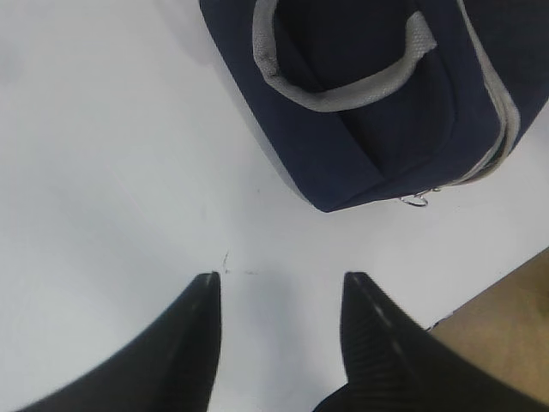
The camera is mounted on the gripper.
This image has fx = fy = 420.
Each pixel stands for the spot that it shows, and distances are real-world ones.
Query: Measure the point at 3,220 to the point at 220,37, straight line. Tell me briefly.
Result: approx 23.6 centimeters
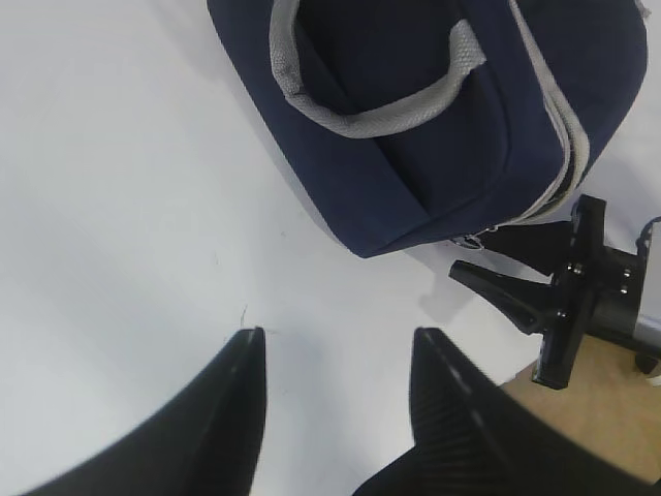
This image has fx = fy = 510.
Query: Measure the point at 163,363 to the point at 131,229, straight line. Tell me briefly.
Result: approx 9.8 centimeters
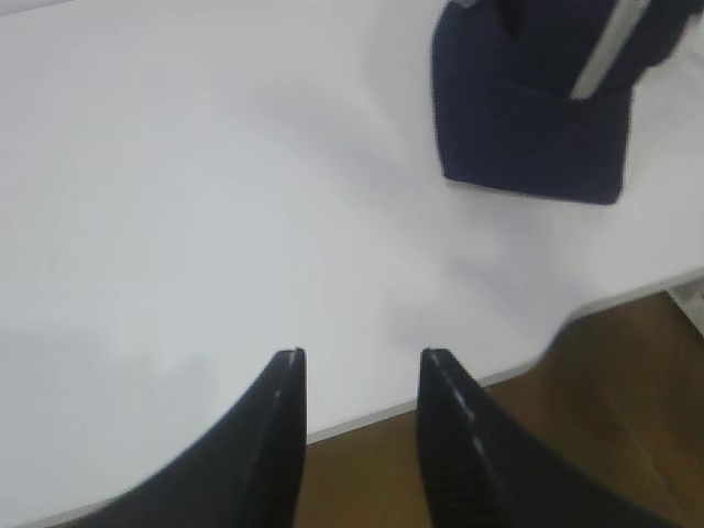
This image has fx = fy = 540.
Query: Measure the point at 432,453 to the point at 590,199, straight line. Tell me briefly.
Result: approx 36.5 centimeters
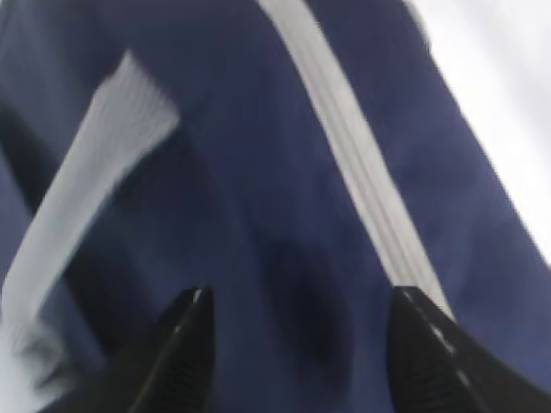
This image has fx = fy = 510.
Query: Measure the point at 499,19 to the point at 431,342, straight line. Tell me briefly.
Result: approx 52.8 centimeters
